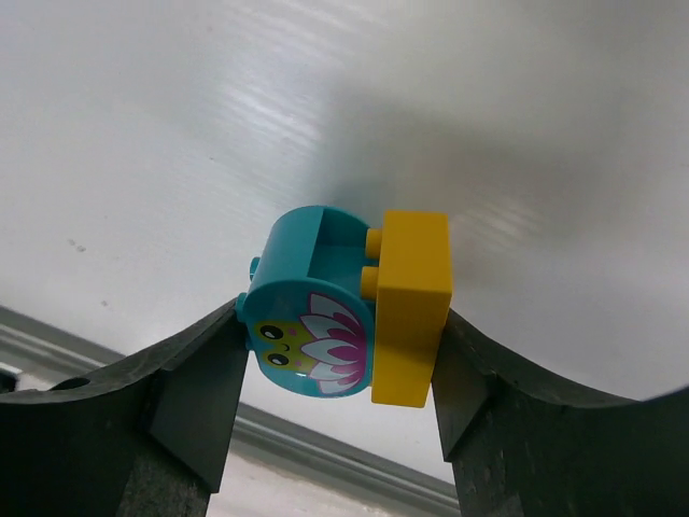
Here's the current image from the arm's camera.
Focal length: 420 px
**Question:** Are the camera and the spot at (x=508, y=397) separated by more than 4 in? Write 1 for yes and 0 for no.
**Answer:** 0

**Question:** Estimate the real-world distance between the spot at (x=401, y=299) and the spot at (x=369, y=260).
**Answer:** 0.9 in

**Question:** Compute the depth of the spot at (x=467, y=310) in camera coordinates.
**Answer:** 7.3 in

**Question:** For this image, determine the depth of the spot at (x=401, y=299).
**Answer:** 4.3 in

